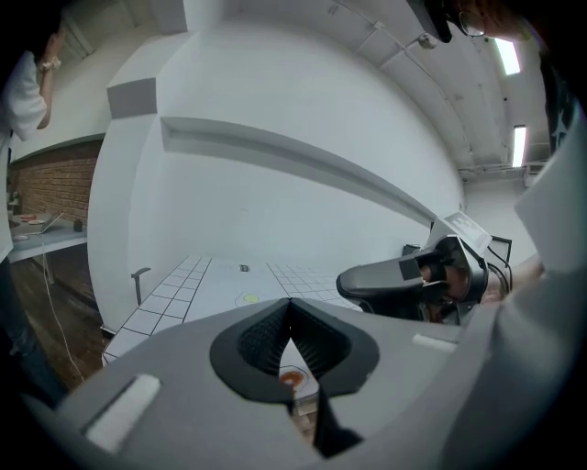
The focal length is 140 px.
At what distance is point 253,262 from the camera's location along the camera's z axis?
0.727 meters

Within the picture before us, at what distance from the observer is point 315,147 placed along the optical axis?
0.732 metres

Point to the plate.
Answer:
[293,377]

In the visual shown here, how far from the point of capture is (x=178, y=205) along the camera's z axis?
0.643 metres

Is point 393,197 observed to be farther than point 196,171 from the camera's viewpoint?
Yes

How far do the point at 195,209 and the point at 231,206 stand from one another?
0.208 metres

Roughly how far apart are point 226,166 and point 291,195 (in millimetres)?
425

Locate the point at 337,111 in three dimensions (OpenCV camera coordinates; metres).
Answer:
(0.313, -0.866, 0.761)

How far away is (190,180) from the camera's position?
650mm

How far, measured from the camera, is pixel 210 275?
0.464 meters

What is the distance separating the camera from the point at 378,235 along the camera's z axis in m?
1.140

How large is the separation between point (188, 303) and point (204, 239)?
514 mm

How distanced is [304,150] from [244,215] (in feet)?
1.762

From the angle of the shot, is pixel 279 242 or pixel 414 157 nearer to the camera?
pixel 279 242

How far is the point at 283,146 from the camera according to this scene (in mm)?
759

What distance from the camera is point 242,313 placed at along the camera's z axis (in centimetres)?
7.9

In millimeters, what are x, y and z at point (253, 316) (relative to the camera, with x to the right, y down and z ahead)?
(-25, 51, 77)

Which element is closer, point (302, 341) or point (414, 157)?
point (302, 341)
